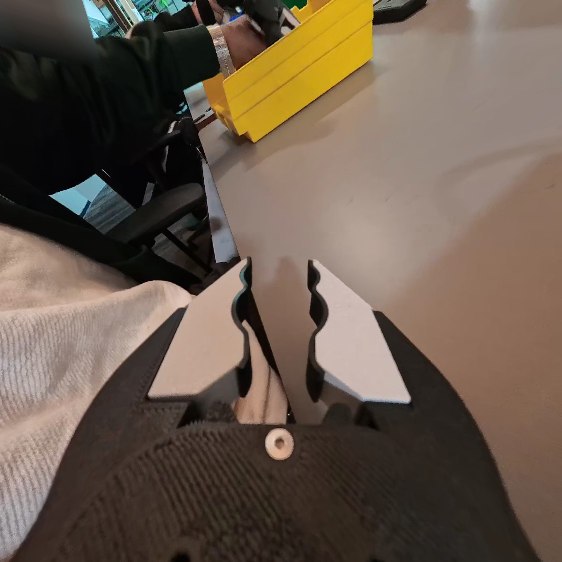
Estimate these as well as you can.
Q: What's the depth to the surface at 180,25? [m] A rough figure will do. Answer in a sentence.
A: The surface at 180,25 appears at a camera distance of 0.71 meters.
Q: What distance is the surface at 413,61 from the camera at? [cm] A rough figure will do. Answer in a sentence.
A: The range from the camera to the surface at 413,61 is 37 centimeters.
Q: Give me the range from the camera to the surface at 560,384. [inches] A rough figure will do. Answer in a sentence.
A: The camera sees the surface at 560,384 at a depth of 5 inches.
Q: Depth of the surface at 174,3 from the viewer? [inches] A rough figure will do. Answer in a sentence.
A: The estimated depth of the surface at 174,3 from the camera is 165 inches.
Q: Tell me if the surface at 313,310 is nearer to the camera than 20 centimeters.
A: yes
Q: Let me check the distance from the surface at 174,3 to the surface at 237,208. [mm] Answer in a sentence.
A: A straight line from the surface at 174,3 to the surface at 237,208 would be 6445 millimeters long.
